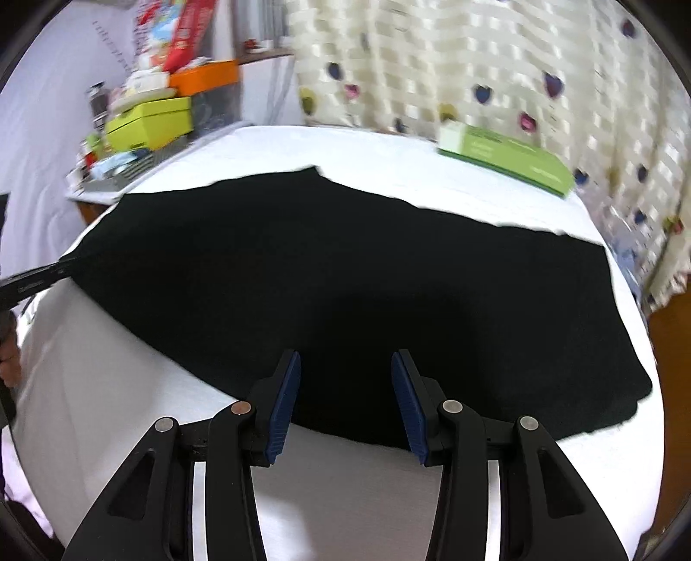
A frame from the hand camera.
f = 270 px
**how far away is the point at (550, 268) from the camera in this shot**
16.9cm.

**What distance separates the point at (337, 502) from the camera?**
Somewhere near 9.3cm.

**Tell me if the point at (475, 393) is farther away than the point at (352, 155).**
No.

